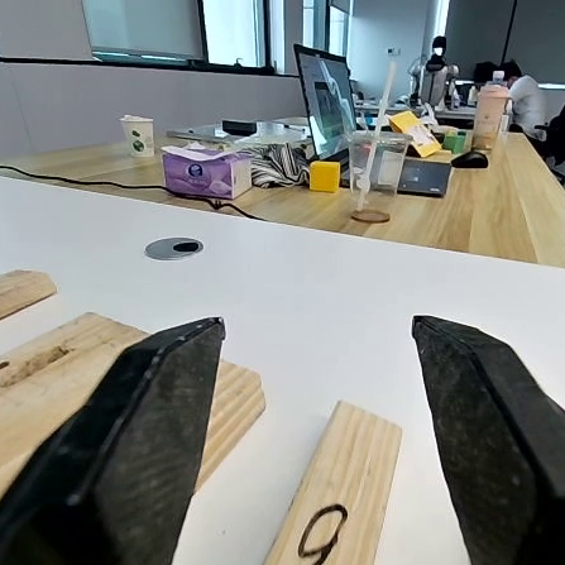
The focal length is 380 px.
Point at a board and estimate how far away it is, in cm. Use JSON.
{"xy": [334, 521], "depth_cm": 15.2}
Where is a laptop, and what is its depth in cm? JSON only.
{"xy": [328, 132], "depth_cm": 85.8}
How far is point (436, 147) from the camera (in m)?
1.192
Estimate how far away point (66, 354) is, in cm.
21.8
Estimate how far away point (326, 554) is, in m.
0.140
